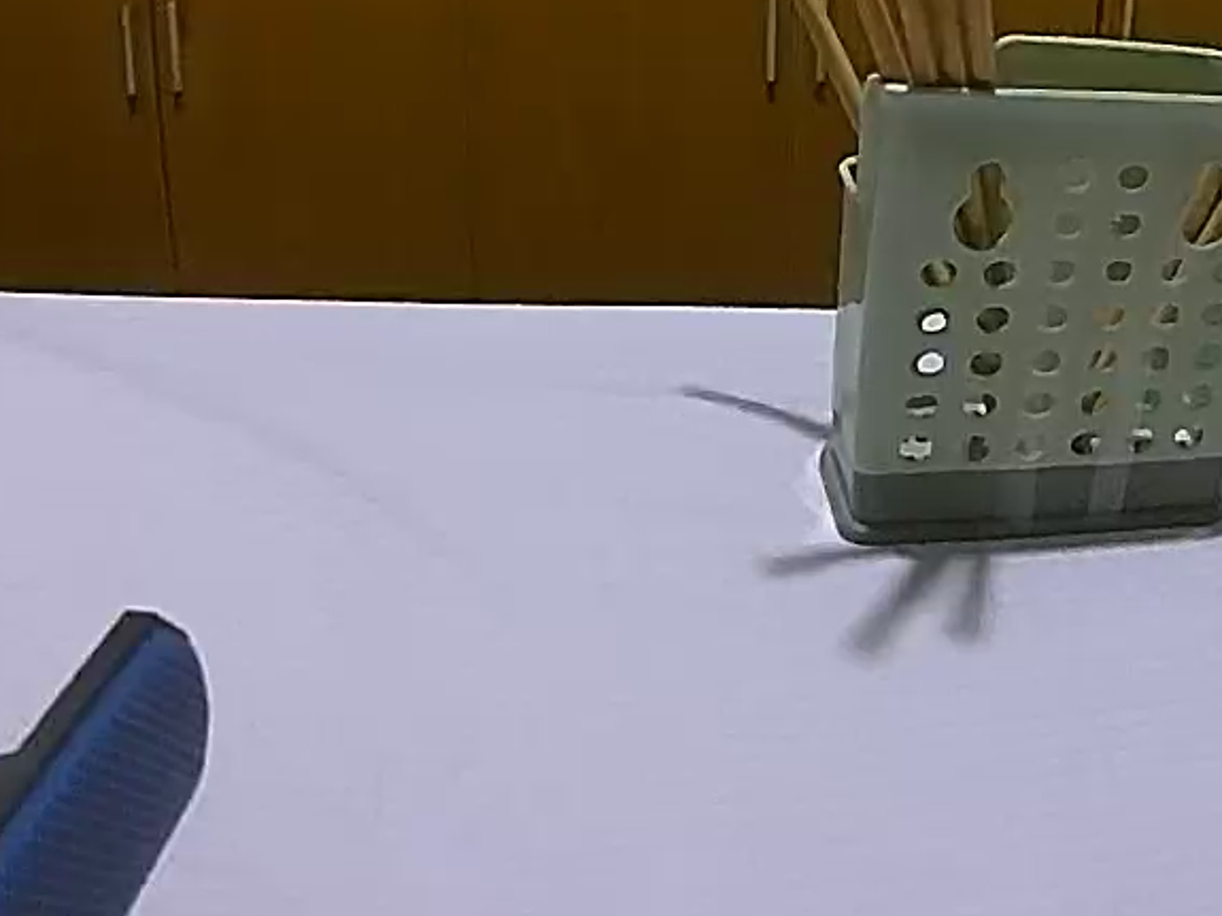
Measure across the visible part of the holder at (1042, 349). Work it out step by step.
Actual size ≈ 15.9 cm
Edges: (1050, 535), (1085, 39)
Size in pixels = √((1085 − 1050)² + (535 − 39)²) = 497 px
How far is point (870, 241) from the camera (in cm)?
36.3
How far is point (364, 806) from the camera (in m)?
0.28
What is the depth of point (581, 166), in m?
1.55
